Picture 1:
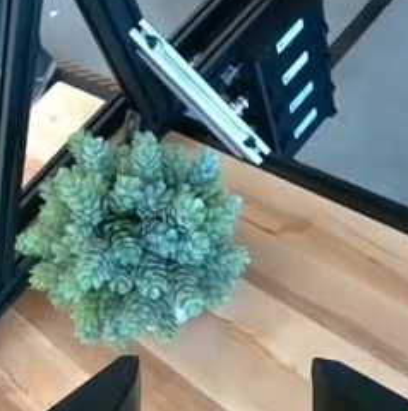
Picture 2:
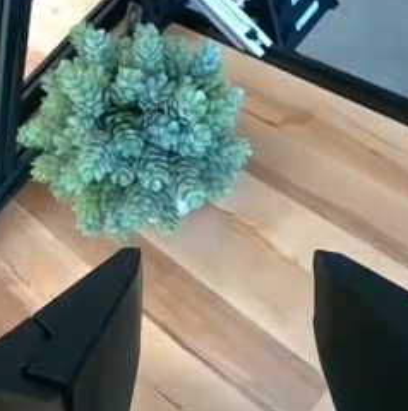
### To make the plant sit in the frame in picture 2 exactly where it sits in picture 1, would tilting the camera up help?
Yes.

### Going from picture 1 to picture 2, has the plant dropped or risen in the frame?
Risen.

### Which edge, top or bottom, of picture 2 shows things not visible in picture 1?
Bottom.

